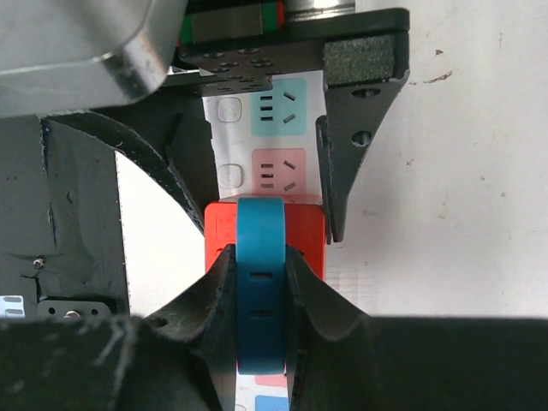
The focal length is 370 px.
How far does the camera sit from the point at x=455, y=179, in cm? 24.3 centimetres from the camera.
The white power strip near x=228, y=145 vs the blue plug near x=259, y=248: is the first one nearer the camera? No
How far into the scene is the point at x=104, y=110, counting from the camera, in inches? The point at x=104, y=110 sits about 4.7 inches away.
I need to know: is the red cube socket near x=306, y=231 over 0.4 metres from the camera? No
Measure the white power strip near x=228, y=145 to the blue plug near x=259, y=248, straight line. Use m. About 0.121 metres apart.
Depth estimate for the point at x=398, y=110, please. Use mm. It's 242 millimetres away.
